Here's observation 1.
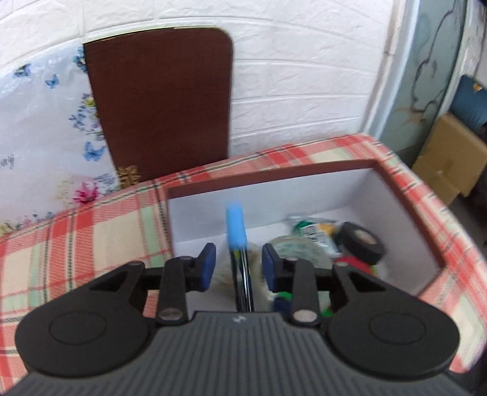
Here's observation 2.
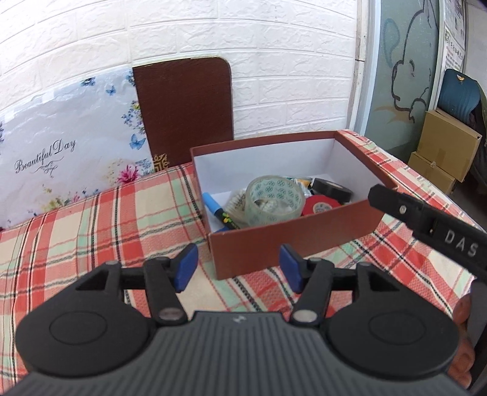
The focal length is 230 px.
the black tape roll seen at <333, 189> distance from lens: 14in
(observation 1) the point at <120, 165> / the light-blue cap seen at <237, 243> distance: 10in
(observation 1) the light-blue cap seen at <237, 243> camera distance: 6in
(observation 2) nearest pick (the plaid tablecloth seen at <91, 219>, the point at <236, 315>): The point at <236, 315>
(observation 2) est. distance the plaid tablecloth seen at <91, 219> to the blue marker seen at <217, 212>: 10in
